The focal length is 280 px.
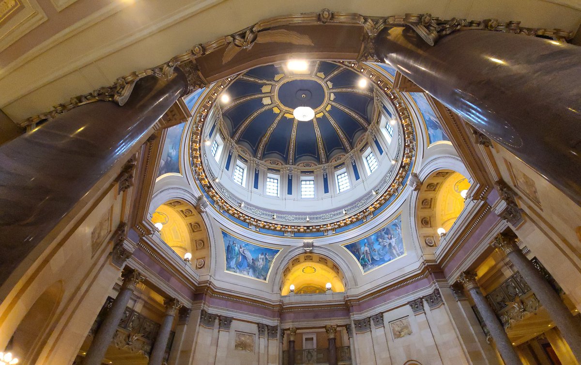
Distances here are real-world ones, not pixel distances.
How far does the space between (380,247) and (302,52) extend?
13025 mm

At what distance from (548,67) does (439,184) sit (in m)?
12.5

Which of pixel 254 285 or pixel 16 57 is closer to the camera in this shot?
pixel 16 57

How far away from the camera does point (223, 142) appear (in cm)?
1981

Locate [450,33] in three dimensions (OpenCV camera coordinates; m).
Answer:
(2.17, -2.03, 3.83)

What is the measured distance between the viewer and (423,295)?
1272cm

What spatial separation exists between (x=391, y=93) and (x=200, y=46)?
34.9 ft

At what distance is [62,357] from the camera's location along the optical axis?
6.59 meters

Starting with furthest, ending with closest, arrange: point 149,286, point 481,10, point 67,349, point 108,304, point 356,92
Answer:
point 356,92, point 149,286, point 108,304, point 67,349, point 481,10

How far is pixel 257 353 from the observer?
1347 centimetres

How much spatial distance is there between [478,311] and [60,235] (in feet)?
46.2

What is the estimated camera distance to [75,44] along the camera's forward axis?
444cm

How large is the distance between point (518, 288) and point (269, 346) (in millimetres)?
10849

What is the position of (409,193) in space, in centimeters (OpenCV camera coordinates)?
(623, 59, 1467)

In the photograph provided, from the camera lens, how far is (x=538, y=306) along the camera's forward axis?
343 inches

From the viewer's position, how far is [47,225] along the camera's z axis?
259 cm

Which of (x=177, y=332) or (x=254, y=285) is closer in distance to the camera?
(x=177, y=332)

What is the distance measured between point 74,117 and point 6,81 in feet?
8.15

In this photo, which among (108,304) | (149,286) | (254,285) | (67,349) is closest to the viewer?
(67,349)

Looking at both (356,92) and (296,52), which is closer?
(296,52)

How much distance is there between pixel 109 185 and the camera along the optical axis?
7699 millimetres

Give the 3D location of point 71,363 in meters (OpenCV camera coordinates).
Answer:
(-5.26, 4.35, 6.75)

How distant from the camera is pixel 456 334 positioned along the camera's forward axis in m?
10.8
